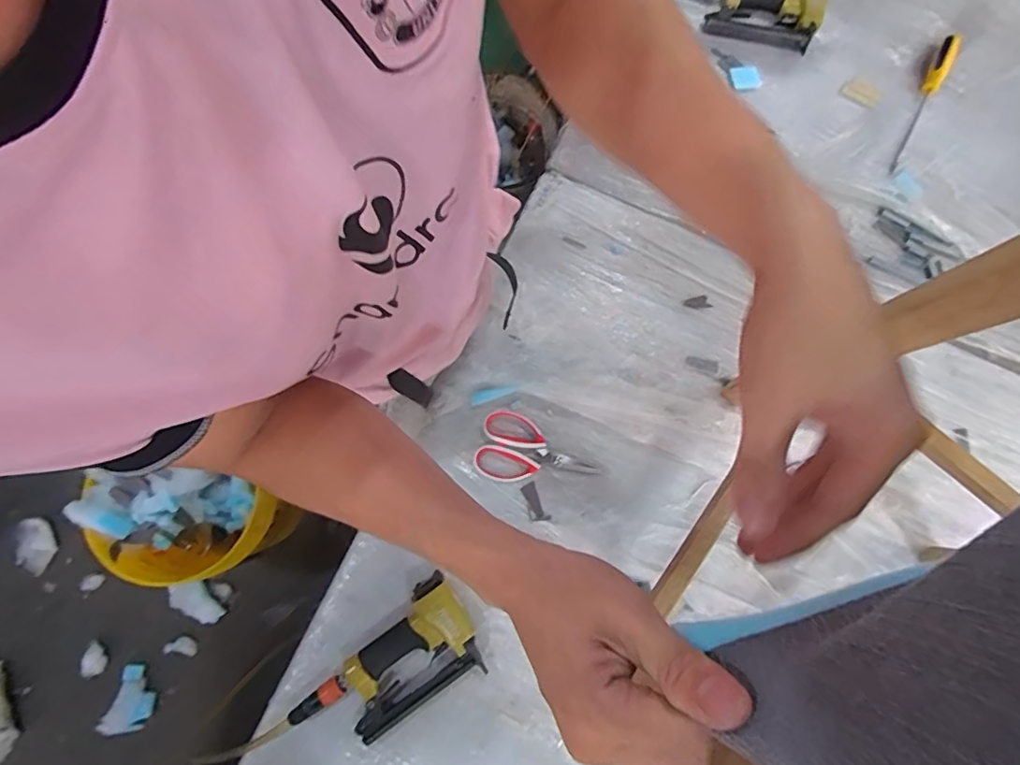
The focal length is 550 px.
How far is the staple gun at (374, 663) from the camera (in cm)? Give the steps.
Edges: (288, 723), (466, 610)
Real size across the view ~ 27.7 cm
Apparent size = sqrt((466 - 288)**2 + (723 - 610)**2) = 211 px
Depth = focal length * real size / apparent size = 550 * 27.7 / 211 = 72.2 cm
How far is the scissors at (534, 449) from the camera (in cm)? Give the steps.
Edges: (482, 446), (599, 474)
Real size across the view ~ 17.4 cm
Apparent size = sqrt((599 - 482)**2 + (474 - 446)**2) = 120 px
Depth = focal length * real size / apparent size = 550 * 17.4 / 120 = 79.8 cm
